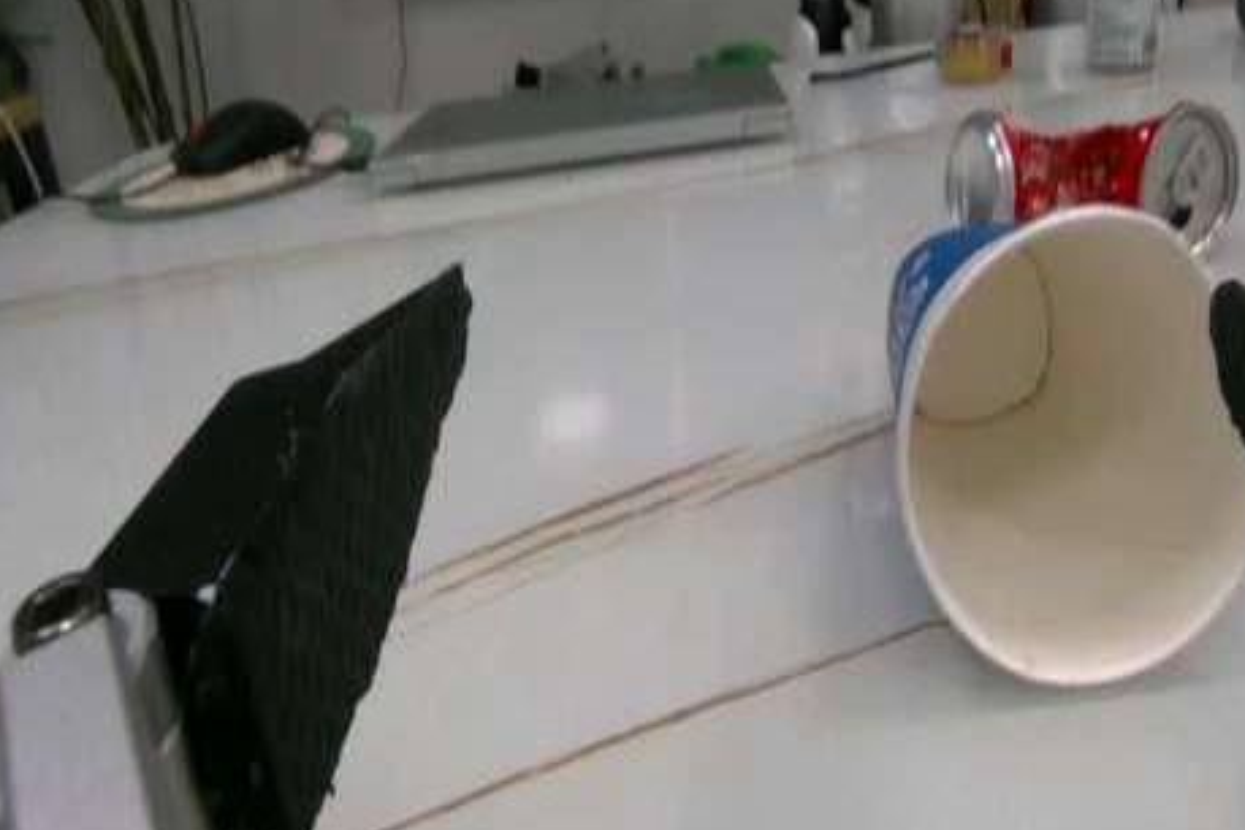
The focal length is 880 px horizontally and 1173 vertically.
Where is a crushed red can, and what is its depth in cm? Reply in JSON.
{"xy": [1167, 164], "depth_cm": 39.8}
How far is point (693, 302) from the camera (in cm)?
43.3
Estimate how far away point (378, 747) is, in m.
0.230
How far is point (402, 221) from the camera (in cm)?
58.0
